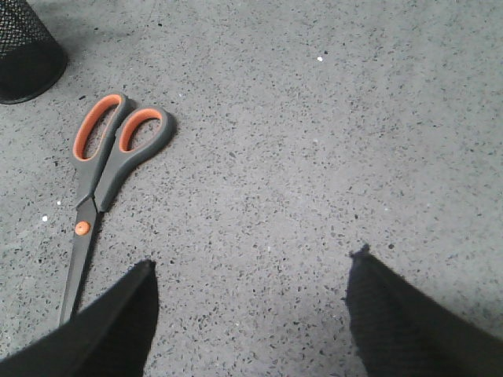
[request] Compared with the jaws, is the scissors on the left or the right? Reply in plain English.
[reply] It's left for the scissors.
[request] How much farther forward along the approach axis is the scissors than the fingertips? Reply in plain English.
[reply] 6.9 in or so.
